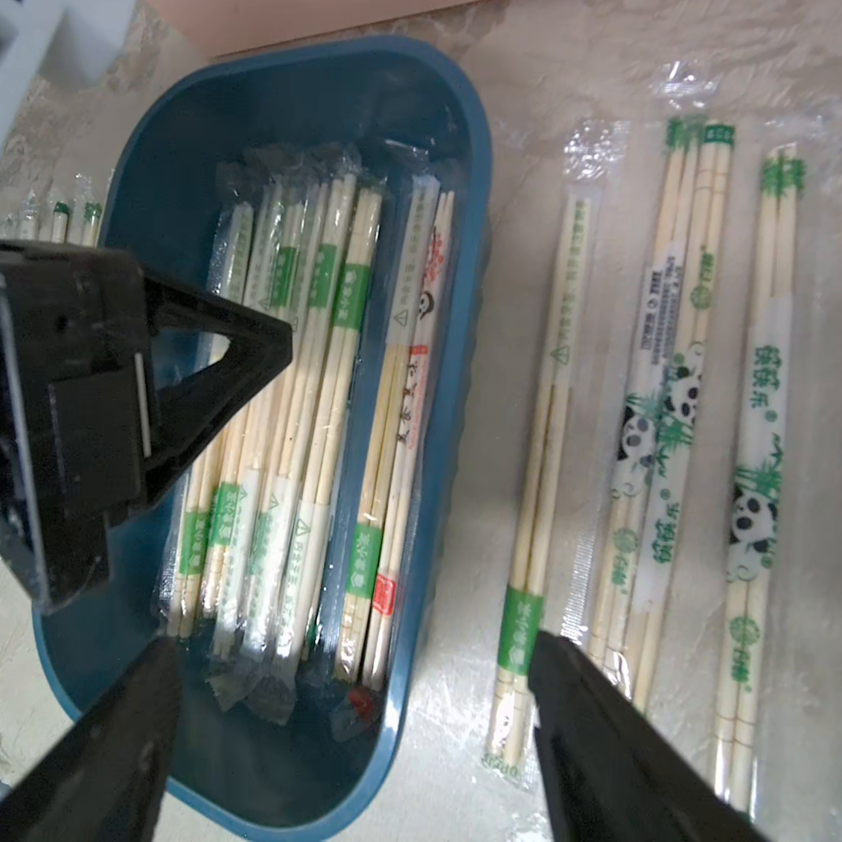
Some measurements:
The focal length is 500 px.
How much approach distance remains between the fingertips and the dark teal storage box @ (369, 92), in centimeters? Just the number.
15.2
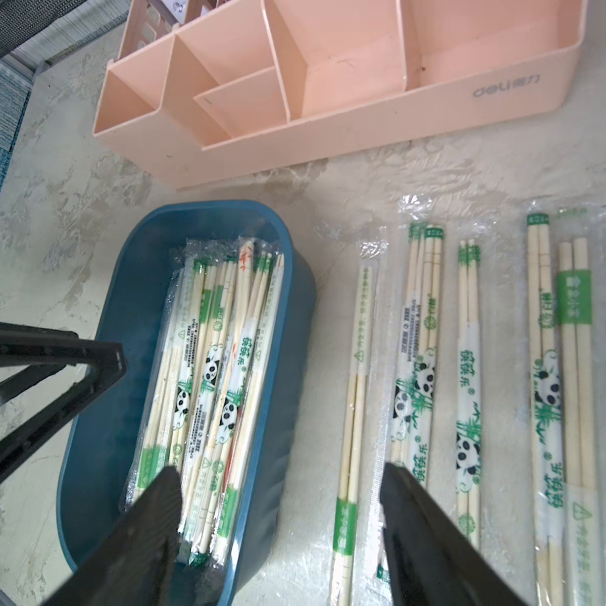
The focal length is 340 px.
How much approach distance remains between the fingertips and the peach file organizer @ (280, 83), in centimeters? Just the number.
21.3
